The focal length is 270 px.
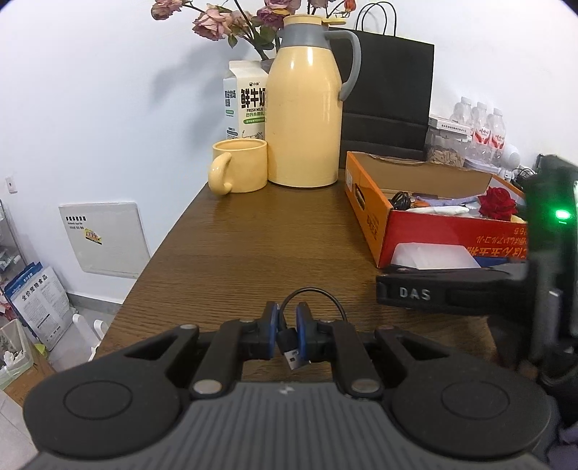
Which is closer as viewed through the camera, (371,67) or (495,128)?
(371,67)

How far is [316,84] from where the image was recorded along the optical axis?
0.374 metres

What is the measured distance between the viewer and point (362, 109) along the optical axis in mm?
521

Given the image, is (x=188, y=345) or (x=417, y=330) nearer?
(x=188, y=345)

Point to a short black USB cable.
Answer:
(290,344)

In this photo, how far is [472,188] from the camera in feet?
1.459

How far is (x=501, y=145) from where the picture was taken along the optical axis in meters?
0.560

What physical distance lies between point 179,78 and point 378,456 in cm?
78.3

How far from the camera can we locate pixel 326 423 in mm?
47

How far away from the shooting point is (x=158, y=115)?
2.081 ft

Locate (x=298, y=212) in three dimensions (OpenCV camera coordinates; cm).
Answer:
(1.6, -4.3, 38.8)

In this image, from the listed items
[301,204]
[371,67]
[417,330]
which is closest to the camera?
[417,330]

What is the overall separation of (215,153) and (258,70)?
20.2 centimetres

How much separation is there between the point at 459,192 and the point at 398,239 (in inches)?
12.65

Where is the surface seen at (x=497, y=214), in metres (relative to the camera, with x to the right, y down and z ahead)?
(0.278, -0.036, 0.275)

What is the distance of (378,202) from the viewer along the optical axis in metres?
0.266

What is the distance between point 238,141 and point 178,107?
0.309 meters

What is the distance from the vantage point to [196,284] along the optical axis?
25.3 centimetres

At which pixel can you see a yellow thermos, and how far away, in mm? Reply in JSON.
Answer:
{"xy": [306, 105], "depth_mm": 390}
